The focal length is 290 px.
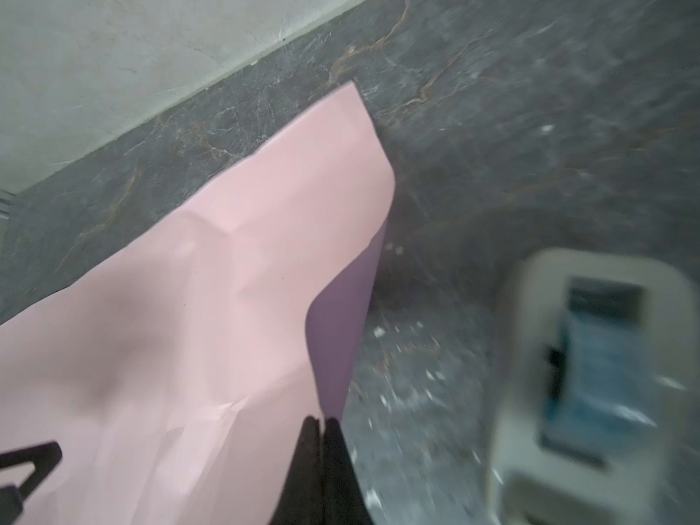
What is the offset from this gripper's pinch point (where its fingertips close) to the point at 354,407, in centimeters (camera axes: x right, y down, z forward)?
(1.2, 3.7, 9.5)

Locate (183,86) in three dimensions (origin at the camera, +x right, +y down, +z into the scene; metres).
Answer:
(-0.196, -0.194, 0.330)

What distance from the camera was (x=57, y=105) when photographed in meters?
0.34

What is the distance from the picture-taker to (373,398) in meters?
0.19

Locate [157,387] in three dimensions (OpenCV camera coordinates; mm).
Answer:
(-170, 103, 244)

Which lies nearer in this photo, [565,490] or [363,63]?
[565,490]

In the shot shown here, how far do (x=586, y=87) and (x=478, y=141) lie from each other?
2.35 inches

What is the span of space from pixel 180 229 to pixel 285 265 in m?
0.14

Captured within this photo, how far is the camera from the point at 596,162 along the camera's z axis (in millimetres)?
172

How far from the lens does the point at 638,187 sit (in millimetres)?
163

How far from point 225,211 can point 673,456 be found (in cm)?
30.2

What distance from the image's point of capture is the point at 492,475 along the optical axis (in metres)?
0.14

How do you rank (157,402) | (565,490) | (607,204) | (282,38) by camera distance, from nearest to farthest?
1. (565,490)
2. (607,204)
3. (157,402)
4. (282,38)

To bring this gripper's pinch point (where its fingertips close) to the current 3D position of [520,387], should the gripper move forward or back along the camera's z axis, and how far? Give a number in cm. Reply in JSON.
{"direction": "forward", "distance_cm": 3.2}

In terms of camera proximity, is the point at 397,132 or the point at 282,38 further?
the point at 282,38

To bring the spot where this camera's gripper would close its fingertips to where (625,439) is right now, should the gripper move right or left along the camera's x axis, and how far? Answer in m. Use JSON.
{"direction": "right", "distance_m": 0.098}

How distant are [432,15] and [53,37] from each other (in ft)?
1.22

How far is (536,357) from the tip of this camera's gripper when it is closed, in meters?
0.09

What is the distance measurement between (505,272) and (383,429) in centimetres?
11.2

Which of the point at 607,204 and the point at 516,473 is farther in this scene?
the point at 607,204

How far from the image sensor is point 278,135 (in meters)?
0.26

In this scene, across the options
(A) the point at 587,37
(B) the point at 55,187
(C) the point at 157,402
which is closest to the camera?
(A) the point at 587,37

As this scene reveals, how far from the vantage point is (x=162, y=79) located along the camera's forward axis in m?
0.33

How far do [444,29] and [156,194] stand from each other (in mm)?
309

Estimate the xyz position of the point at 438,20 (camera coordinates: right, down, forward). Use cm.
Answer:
(6.5, -16.9, 22.6)

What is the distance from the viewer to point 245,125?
0.28m

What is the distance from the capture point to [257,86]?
0.928ft
